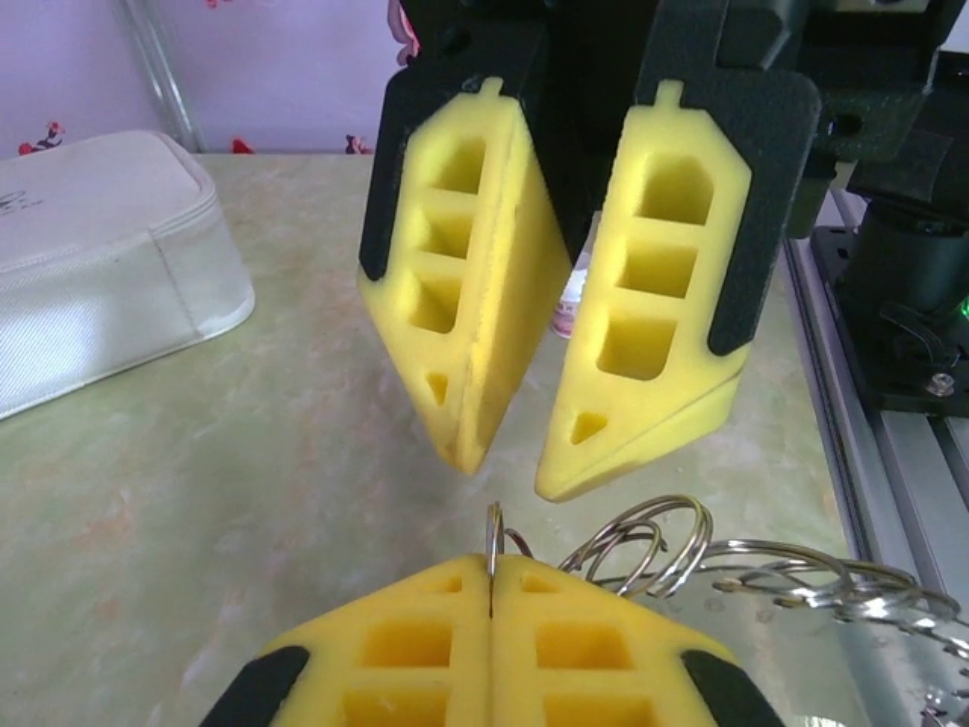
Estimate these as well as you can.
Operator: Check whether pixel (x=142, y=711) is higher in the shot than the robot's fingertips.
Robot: No.
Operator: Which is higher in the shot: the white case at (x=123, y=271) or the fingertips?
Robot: The white case at (x=123, y=271) is higher in the shot.
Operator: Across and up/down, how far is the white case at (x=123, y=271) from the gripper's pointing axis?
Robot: Move 230 mm left and 57 mm down.
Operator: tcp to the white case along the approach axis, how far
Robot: About 274 mm, forward only.
